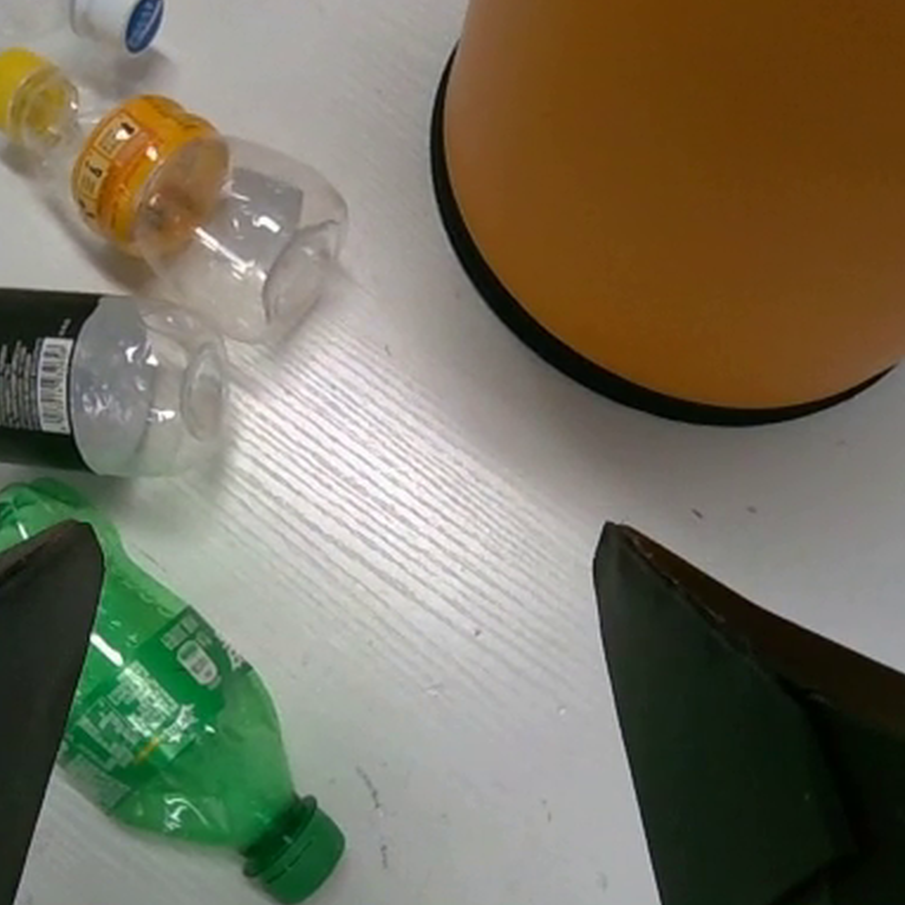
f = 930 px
- If I'm looking through this camera, how far away is the yellow-capped bottle at column 235, row 228?
- Approximately 31.5 cm.
- Compute the distance between the fingertips and the green bottle at column 173, row 743.
- approx 15.4 cm
- Do you need to move left to be aligned with the yellow-capped bottle at column 235, row 228? Reply YES or NO.
- YES
- How far must I push the gripper forward so the fingertips line up with the black-labelled bottle at column 62, row 381?
- Something like 11.3 cm.
- From the wrist camera, does the black-labelled bottle at column 62, row 381 show up left or right of the gripper?
- I'd say left.
